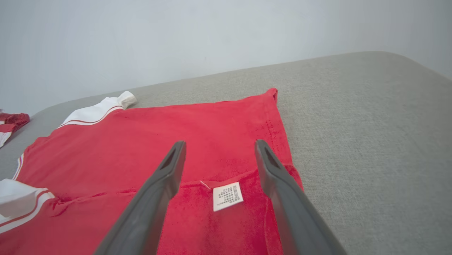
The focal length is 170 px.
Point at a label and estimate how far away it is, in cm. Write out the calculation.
Position in the image: (228, 196)
Opposite edges: (213, 200), (241, 192)
Apparent size = sqrt((241 - 213)^2 + (200 - 192)^2) = 29 px
Physical size ≈ 2.9 cm
Distance = focal length * physical size / apparent size = 170 * 2.9 / 29 = 17.0 cm
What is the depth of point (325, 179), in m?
0.17
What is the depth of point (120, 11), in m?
0.50
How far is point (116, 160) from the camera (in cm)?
24.6
